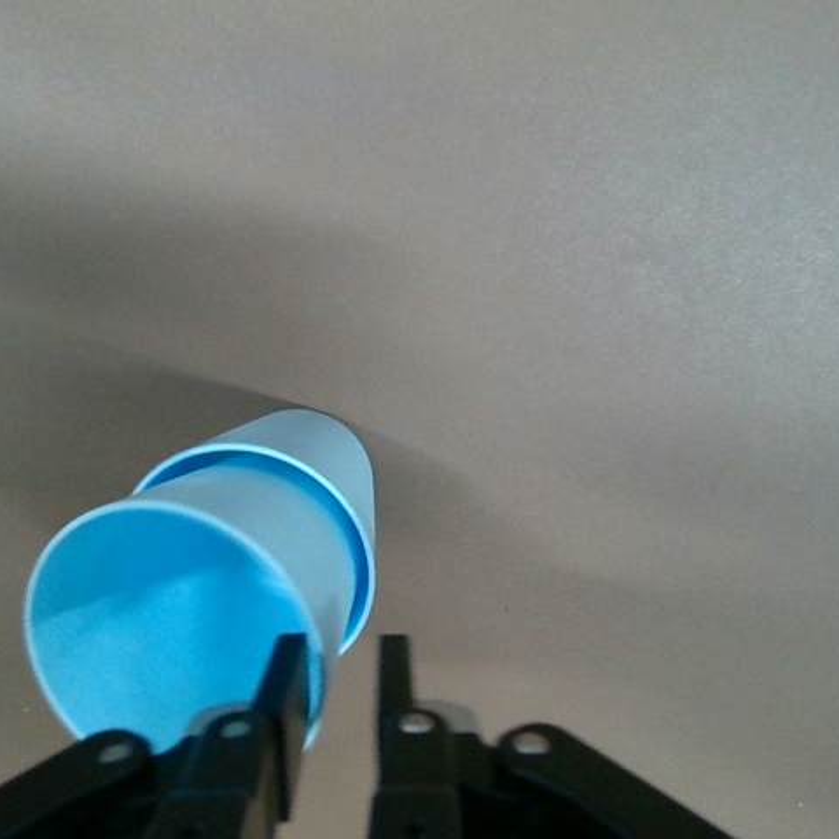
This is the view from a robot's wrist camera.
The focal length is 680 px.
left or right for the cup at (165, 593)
Left
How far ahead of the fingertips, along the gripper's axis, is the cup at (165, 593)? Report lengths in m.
~0.036 meters
